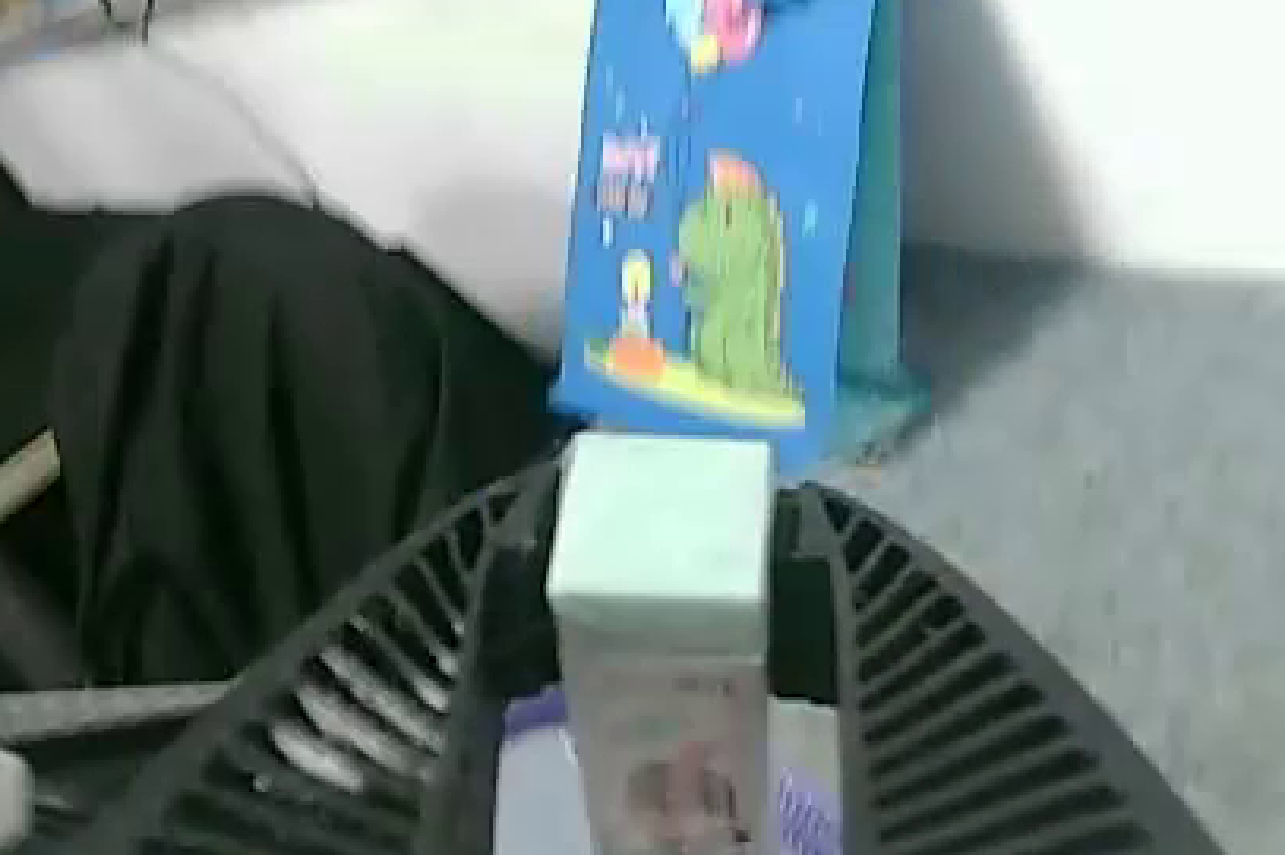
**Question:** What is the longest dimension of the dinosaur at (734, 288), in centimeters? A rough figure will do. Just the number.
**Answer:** 10

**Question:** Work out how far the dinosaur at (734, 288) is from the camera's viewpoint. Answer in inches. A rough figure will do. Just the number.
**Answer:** 25

